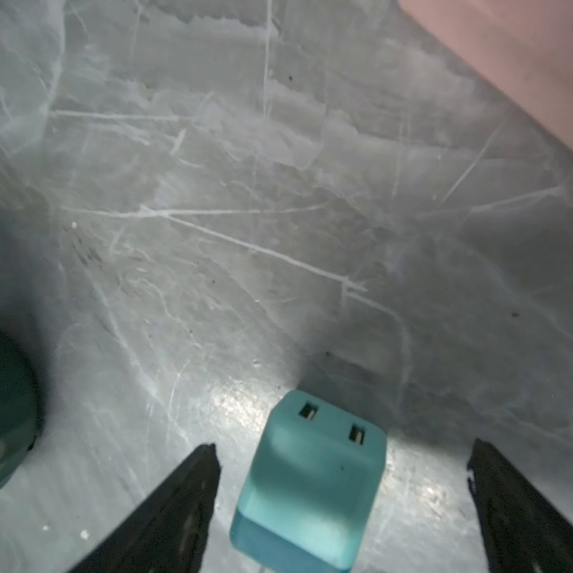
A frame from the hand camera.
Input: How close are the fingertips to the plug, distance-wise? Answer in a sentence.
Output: Measured from the fingertips, the plug is 10 millimetres away.
